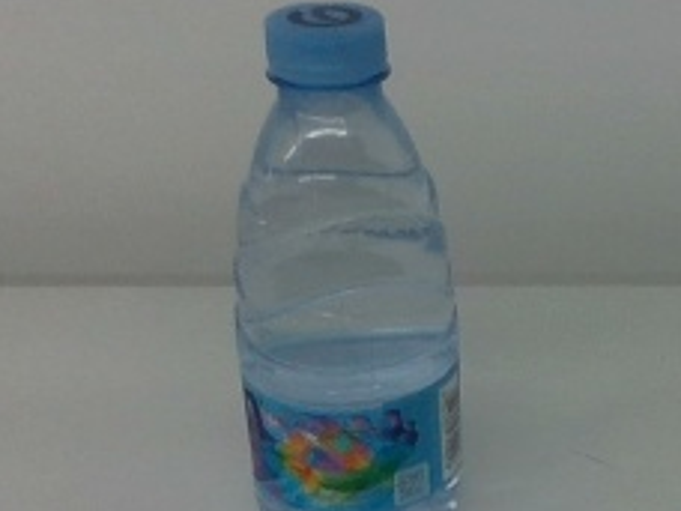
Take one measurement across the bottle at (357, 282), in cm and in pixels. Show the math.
Real size ≈ 5.9 cm
Edge pixels: (237, 288), (449, 279)
Size in the image = sqrt((449 - 237)^2 + (288 - 279)^2) = 212 px
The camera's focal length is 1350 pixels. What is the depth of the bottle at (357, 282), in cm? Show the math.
Depth = focal length * real size / size in the image = 1350 * 5.9 / 212 = 37.6 cm
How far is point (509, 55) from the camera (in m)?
0.59
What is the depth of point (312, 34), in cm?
33.6
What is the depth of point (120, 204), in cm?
62.8
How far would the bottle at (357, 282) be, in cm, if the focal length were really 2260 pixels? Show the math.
Depth = focal length * real size / size in the image = 2260 * 5.9 / 212 = 62.9 cm
